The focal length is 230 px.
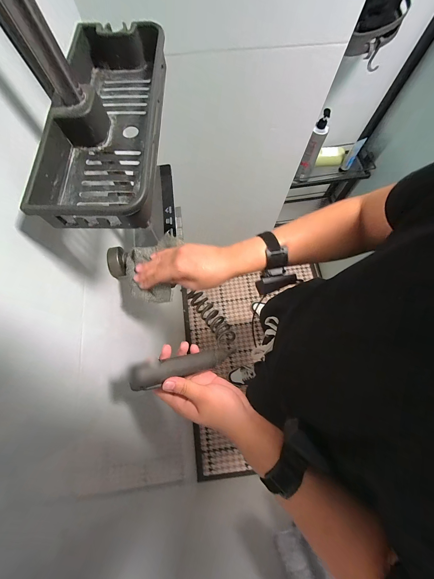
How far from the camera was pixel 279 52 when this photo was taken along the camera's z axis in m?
0.539

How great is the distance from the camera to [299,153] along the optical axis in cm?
87.3

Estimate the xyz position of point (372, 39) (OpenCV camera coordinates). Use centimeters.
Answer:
(37.1, -59.9, 54.8)

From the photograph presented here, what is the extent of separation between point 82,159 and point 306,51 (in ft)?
2.000

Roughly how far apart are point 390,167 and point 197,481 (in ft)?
5.659

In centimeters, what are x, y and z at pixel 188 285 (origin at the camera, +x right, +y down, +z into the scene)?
(-4.8, -0.7, 39.0)

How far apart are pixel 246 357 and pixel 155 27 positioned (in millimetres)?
574

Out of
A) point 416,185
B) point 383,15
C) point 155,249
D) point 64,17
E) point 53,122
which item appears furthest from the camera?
point 383,15

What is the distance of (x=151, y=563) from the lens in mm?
638

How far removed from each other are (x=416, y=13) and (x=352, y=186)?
591 millimetres

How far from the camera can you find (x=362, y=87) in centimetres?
90.7

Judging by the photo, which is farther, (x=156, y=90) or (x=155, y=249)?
(x=155, y=249)

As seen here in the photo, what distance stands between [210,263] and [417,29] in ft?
3.595

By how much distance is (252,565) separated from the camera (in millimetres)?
686

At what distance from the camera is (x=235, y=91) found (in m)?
0.659

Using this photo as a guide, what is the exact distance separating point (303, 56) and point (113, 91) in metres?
0.517

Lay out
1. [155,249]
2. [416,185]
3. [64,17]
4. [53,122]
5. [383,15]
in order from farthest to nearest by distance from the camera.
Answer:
1. [383,15]
2. [64,17]
3. [155,249]
4. [416,185]
5. [53,122]

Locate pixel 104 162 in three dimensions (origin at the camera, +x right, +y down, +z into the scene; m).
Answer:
(-0.131, -0.148, 0.266)

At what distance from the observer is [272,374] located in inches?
21.72

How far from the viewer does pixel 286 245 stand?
14.96 inches

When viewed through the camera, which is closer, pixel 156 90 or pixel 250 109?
pixel 156 90

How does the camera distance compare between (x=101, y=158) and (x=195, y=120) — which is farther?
(x=195, y=120)

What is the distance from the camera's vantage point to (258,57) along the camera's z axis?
0.556 m
